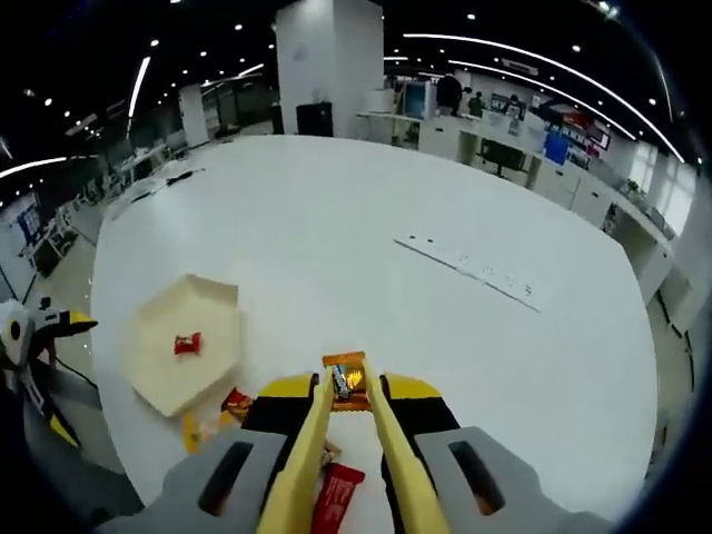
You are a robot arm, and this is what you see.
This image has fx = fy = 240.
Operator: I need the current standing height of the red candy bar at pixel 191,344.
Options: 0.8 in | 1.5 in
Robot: 0.8 in
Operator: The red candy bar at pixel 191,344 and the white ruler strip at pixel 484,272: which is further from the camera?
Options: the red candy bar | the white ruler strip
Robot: the white ruler strip
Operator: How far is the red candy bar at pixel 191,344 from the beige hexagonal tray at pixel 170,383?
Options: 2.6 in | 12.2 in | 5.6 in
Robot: 2.6 in
